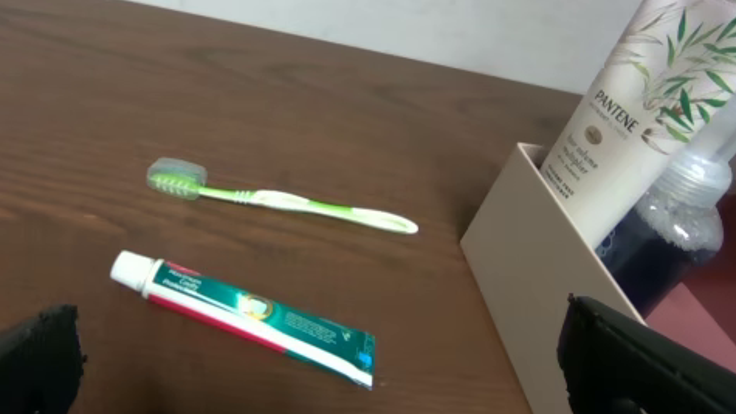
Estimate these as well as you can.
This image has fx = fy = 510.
Q: Want the tube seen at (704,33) farther from the image centre? Push it from which side, left or right?
A: Left.
Q: If I widen the canvas only on the side opposite where the tube lies relative to the gripper, do I extend the left or right edge?
A: Left.
